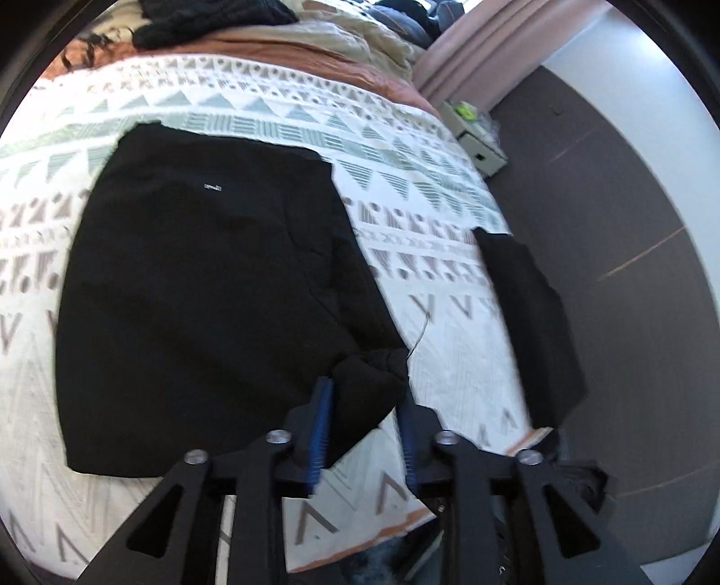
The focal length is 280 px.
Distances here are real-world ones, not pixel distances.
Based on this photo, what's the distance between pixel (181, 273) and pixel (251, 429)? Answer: 133 millimeters
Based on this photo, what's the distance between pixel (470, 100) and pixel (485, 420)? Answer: 1751 millimeters
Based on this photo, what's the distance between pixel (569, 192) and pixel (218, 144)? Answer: 1581 millimeters
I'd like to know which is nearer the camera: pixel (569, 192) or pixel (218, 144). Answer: pixel (218, 144)
